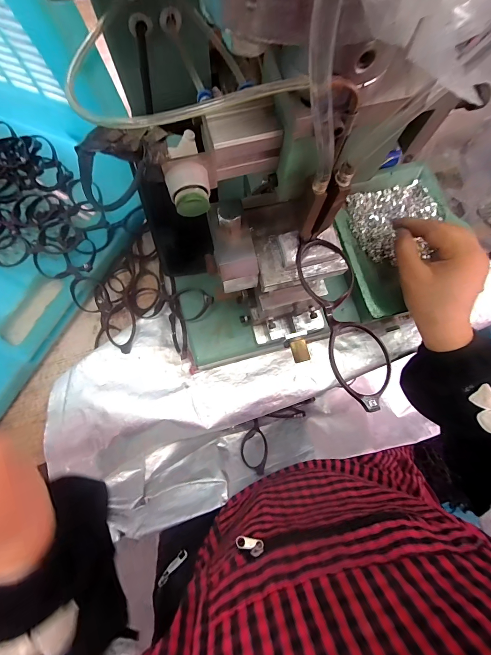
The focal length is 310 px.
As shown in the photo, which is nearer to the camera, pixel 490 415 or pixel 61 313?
pixel 490 415

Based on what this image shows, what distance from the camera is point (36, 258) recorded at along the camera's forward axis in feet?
1.46

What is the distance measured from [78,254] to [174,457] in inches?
13.22

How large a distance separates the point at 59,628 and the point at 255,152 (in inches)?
14.45

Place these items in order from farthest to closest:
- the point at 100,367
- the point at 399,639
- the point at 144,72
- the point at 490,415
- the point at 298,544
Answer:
1. the point at 100,367
2. the point at 490,415
3. the point at 298,544
4. the point at 144,72
5. the point at 399,639

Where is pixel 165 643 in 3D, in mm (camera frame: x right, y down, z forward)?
(-56, 221, 217)

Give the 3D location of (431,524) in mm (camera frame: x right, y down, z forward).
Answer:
(155, 164, 259)

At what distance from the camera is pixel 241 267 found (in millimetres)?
259

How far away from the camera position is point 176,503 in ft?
1.38

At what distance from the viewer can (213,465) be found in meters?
0.44

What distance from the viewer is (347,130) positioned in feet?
0.52

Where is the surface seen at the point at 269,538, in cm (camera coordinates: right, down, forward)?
(2.0, 17.6, 26.0)

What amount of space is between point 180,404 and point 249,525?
176 mm

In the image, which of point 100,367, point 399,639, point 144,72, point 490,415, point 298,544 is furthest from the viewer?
point 100,367

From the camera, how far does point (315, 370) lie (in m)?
0.44

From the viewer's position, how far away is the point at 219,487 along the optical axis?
1.370 feet

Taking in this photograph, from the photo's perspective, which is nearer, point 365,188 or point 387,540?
point 387,540

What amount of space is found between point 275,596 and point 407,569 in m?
0.09

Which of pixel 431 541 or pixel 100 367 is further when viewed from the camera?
pixel 100 367

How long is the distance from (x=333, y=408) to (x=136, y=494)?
340mm

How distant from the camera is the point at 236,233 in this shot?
257mm

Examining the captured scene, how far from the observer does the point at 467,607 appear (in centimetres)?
17.9

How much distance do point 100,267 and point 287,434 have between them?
372 millimetres
